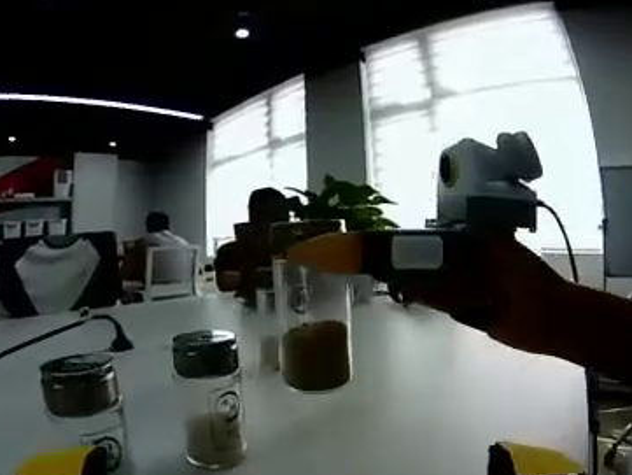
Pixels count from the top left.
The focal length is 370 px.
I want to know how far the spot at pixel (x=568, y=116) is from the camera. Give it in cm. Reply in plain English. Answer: The distance between the lens and the spot at pixel (x=568, y=116) is 189.9 centimetres.
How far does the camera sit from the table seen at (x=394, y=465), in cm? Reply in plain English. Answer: From the viewpoint of this photo, the table seen at (x=394, y=465) is 20.5 centimetres away.
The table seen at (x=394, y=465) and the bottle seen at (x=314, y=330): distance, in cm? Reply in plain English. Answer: Measured in 3D, the distance from the table seen at (x=394, y=465) to the bottle seen at (x=314, y=330) is 10.8 centimetres.
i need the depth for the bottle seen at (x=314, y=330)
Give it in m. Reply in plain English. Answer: The bottle seen at (x=314, y=330) sits 0.242 metres from the camera.
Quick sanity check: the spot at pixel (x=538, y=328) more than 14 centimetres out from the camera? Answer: Yes
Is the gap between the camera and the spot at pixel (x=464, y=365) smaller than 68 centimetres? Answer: Yes
